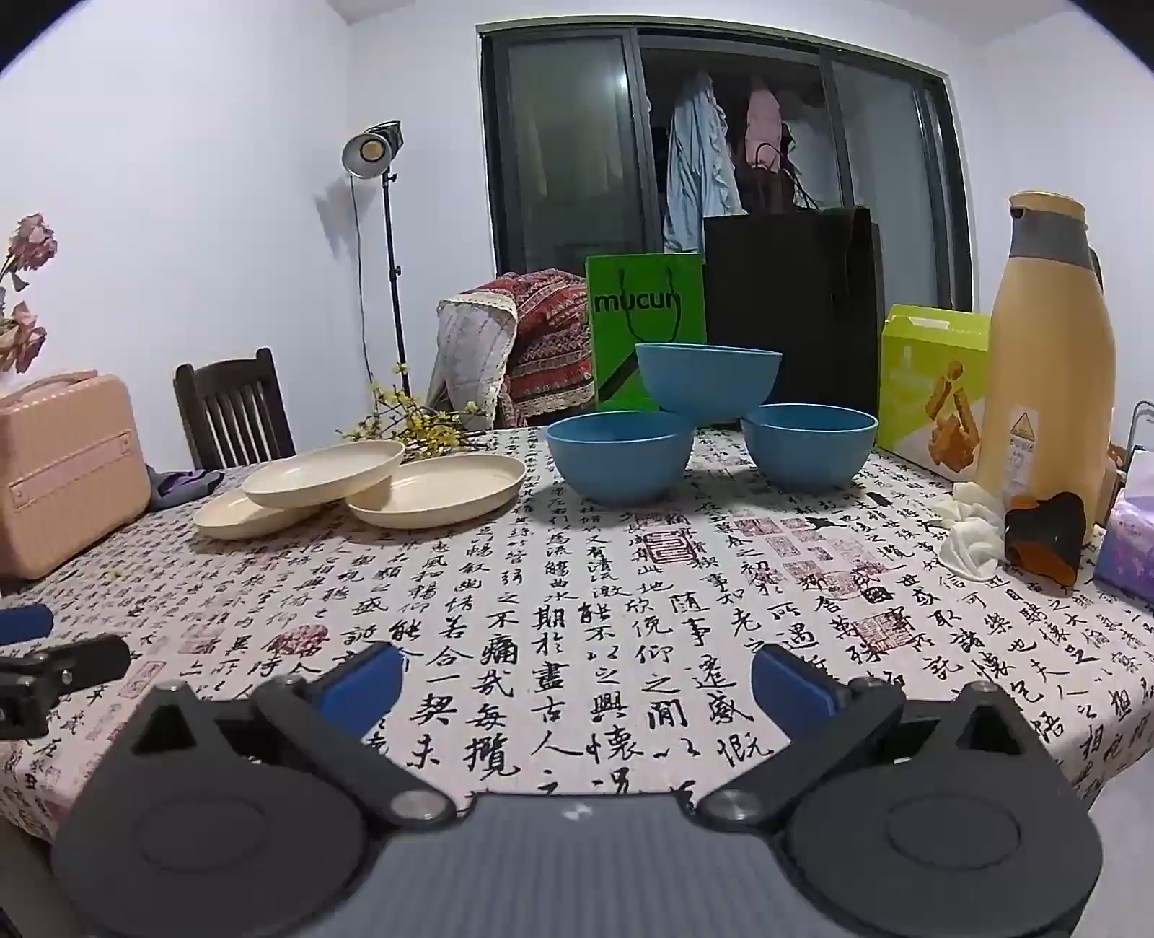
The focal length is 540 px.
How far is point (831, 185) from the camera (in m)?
2.470
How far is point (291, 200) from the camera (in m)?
1.418
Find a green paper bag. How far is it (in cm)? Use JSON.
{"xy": [642, 298], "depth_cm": 75.4}
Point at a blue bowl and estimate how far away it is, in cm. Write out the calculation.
Location: (619, 457)
Edges: (553, 458), (688, 458)
Size in the image = 688 - 553 = 135 px
Real size ≈ 13.0 cm
Distance from the camera = focal length · real size / size in the image = 540 · 13.0 / 135 = 52.0 cm
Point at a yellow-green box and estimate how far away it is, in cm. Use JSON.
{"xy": [931, 350], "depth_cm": 52.1}
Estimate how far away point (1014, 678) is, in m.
0.226
